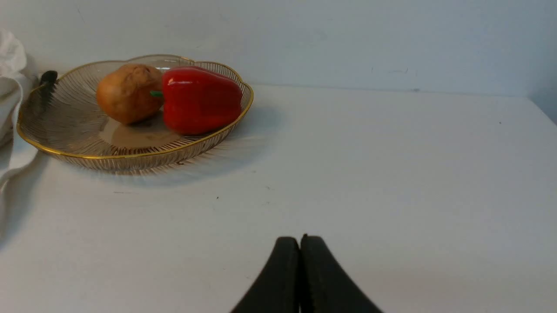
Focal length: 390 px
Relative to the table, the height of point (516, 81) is 1.0 inches.
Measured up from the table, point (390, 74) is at 1.0 inches.
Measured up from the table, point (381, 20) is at 4.0 inches.
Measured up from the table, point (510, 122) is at 0.0 inches.
